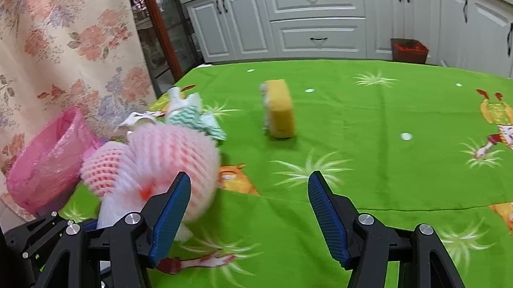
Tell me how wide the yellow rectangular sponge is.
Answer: It measures about 3.0 cm.
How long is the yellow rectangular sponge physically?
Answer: It's 7.1 cm long.
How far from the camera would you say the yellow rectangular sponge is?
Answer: 22.4 cm, roughly.
